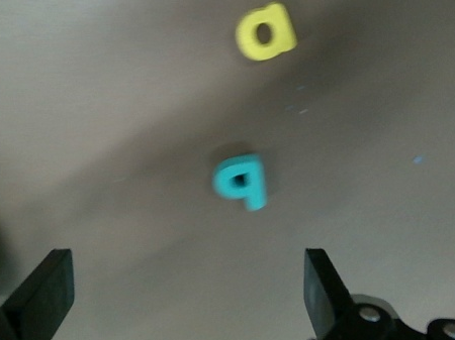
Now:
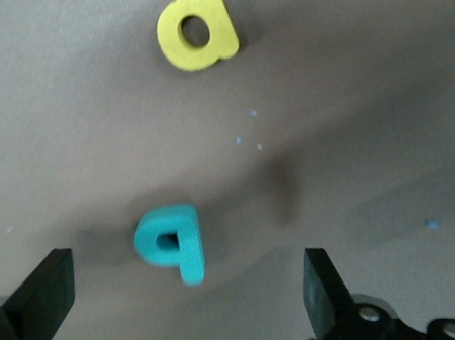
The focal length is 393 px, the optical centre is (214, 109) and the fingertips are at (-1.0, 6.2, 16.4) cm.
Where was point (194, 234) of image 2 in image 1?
[260, 176]
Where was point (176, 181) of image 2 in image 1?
[244, 135]
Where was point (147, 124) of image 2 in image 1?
[222, 98]
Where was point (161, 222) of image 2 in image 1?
[234, 168]
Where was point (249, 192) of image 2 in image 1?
[295, 143]
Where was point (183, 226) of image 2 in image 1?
[251, 171]
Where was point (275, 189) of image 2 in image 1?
[313, 140]
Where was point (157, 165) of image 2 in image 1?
[230, 126]
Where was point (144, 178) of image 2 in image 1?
[219, 133]
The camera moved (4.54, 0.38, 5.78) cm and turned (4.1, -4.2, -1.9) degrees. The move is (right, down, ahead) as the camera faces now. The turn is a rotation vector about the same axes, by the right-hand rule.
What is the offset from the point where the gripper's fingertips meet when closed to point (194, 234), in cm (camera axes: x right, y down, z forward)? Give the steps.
Same point in image 1: (260, 176)
Lens distortion: small
Corrected for the turn = (260, 176) rotated by (-4.1, 4.2, 1.9) degrees = (288, 208)
Shift in x = 288 - 194 = 94 px
Pixels from centre = 288 - 214 = 74 px
Depth = (focal length * move right - pixels from centre * move ahead) / shift = (393 * 4.54 - 74 * 5.78) / 94 = (1784.22 - 427.72) / 94 = 1356.5 / 94 = 14.4 cm
Right of the camera = (x - centre x) * depth / focal length = (194 - 214) * 14.4 / 393 = -0.7 cm
Down from the camera = (y - centre y) * depth / focal length = (234 - 109) * 14.4 / 393 = 4.6 cm
Offset = (right, down, depth) - fingertips = (-0.7, 4.6, 14.4) - (-1.0, 6.2, 16.4) = (0.3, -1.6, -2.0) cm
Between the fingers? maybe
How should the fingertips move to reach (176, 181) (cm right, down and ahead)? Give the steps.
Same point in image 1: (244, 135)
Lens distortion: small
Corrected for the turn = (244, 135) rotated by (-4.1, 4.2, 1.9) degrees = (272, 165)
Shift in x = 272 - 176 = 96 px
Pixels from centre = 272 - 214 = 58 px
Depth = (focal length * move right - pixels from centre * move ahead) / shift = (393 * 4.54 - 58 * 5.78) / 96 = (1784.22 - 335.24) / 96 = 1448.98 / 96 = 15.1 cm
Right of the camera = (x - centre x) * depth / focal length = (176 - 214) * 15.1 / 393 = -1.5 cm
Down from the camera = (y - centre y) * depth / focal length = (181 - 109) * 15.1 / 393 = 2.8 cm
Offset = (right, down, depth) - fingertips = (-1.5, 2.8, 15.1) - (-1.0, 6.2, 16.4) = (-0.5, -3.4, -1.3) cm
Between the fingers? no
